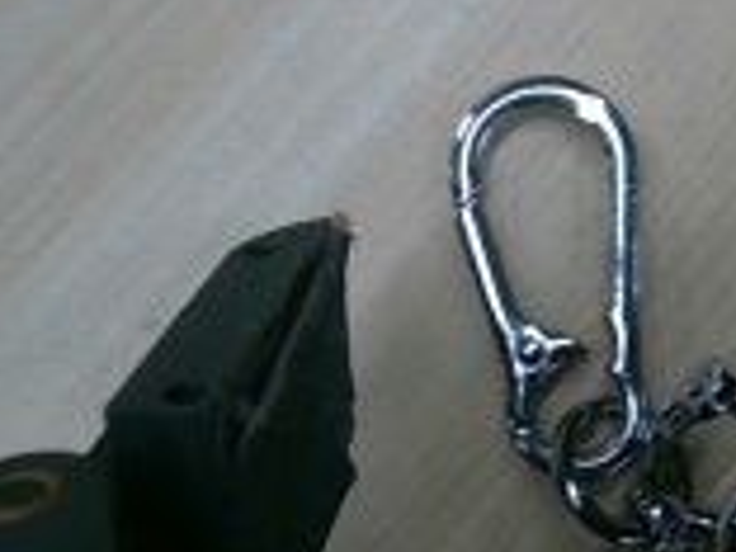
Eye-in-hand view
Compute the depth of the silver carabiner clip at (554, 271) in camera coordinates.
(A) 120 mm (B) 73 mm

A

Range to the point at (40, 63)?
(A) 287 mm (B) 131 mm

B

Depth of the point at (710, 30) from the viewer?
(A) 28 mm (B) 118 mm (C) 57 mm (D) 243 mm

B

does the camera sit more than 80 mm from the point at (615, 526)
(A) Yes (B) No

A

